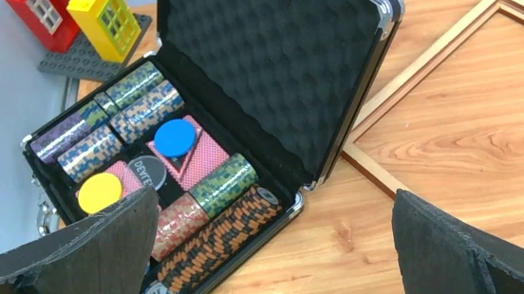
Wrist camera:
- Give the along-axis distance from the fingertip plane to the black case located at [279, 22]. I need it in millimetres. Just the number.
= 249
- L/R offset to the black case from the tips? I need it in millimetres. Just the number. Positive means right.
= +3
